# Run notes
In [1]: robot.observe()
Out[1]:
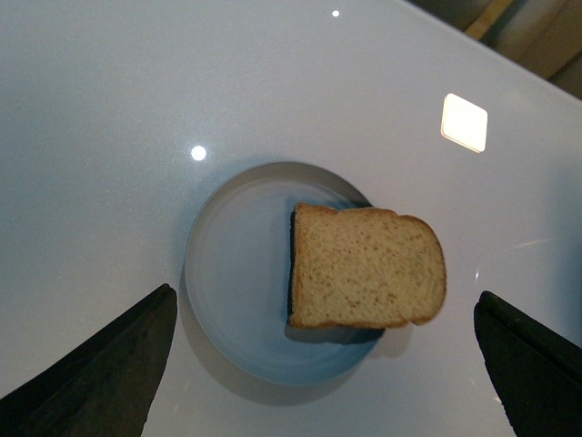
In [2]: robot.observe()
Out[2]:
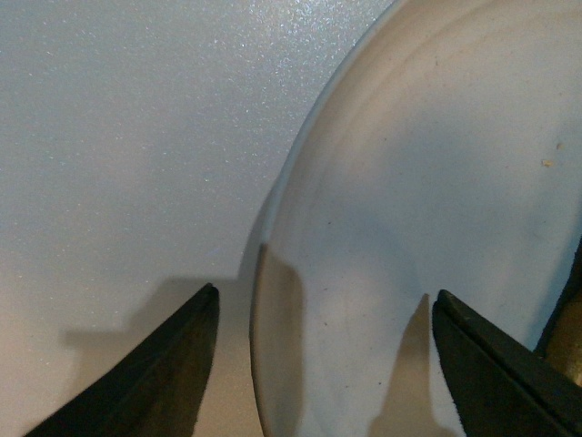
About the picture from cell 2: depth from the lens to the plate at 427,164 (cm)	10.4
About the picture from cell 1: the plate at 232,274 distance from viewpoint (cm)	31.7
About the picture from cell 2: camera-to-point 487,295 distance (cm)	11.1
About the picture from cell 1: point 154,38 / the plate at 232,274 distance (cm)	25.7
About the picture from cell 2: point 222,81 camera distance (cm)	10.0
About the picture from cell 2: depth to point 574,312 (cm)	10.8
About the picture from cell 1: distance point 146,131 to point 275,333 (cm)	21.9
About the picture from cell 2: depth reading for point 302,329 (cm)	10.1
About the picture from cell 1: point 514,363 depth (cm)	8.4
